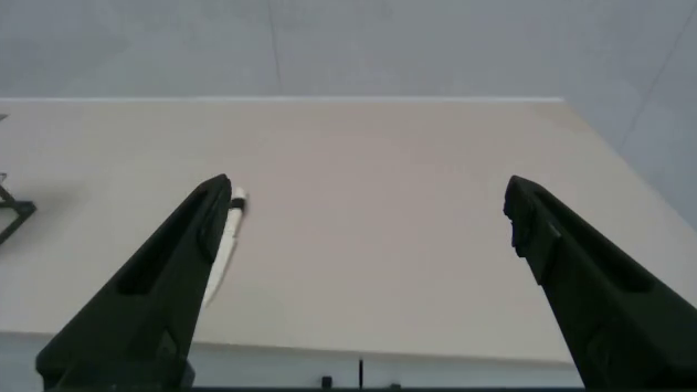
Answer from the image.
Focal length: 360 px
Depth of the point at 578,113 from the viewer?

It's 0.745 m away.

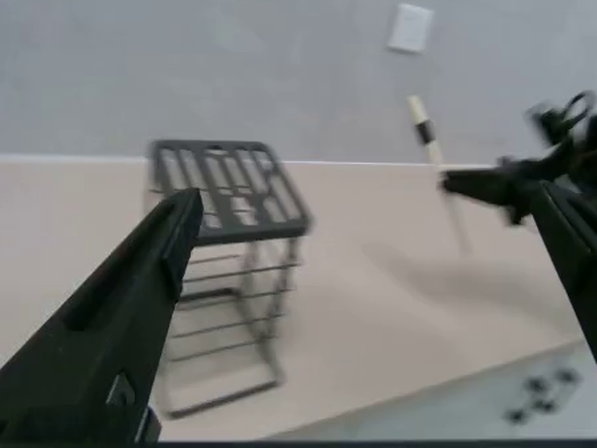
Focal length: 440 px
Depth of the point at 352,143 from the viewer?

It's 1.021 m away.

